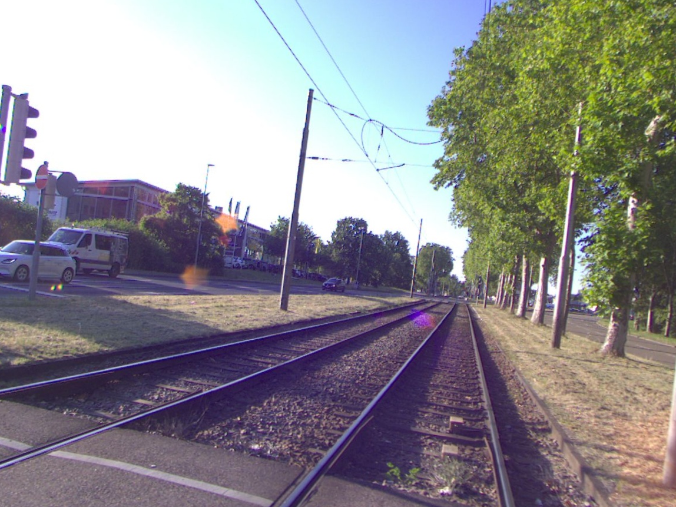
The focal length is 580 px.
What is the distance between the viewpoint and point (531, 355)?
56.3 feet

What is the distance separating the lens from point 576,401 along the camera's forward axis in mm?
9889

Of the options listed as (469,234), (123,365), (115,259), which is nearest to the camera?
(123,365)

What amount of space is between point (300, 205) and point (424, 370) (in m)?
10.6

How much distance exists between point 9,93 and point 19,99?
0.22 m

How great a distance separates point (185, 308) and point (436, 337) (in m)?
9.74

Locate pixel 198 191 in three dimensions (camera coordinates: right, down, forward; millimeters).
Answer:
(-13858, -5883, 56765)

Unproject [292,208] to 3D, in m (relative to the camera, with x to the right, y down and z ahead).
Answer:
(-1.72, -1.61, 21.86)

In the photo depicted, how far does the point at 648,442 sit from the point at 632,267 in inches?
442

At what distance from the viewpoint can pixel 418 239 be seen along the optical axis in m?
73.7

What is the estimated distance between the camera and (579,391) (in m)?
11.1

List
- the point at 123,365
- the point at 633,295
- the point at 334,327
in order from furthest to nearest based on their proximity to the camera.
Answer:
1. the point at 334,327
2. the point at 633,295
3. the point at 123,365

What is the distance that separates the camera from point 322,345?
15.2 meters

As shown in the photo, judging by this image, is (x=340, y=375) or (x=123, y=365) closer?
(x=123, y=365)

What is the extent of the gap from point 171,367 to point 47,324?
2990 mm

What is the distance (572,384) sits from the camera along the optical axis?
11.7m

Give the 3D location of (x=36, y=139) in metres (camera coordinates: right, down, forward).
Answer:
(-4.07, -1.48, 7.64)

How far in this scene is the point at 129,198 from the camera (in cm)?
7247

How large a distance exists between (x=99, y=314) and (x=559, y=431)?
10.6 metres

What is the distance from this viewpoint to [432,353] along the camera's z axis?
1654 centimetres

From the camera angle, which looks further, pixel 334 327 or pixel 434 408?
pixel 334 327

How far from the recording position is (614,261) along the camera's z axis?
1802 centimetres

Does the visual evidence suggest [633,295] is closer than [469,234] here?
Yes
